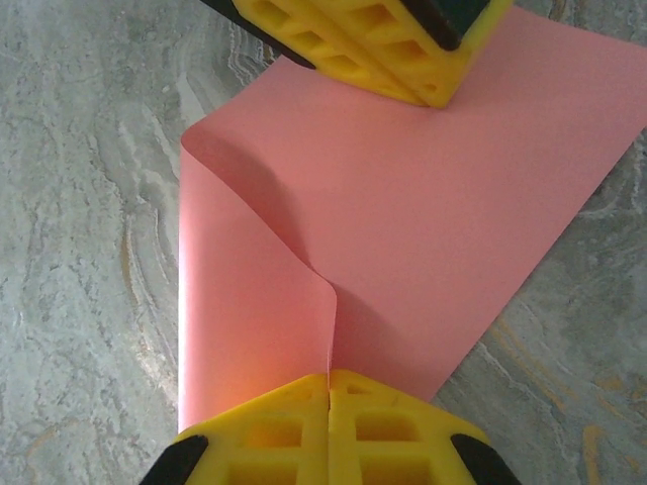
The paper at (435,222) to point (268,183), how far? (Unit: inches)
=> around 1.9 inches
Figure out whether point (327,416) or point (561,159) is nearer the camera.
=> point (327,416)
how far away is point (327,416) from point (625,220)
(Unit: inches)
=> around 3.5 inches
Taking 2 inches as the threshold, is the paper at (435,222) beyond it from the camera? True or false?
=> true
In this picture, how far from the camera is point (329,146)? (Unit: inches)
=> around 4.5 inches
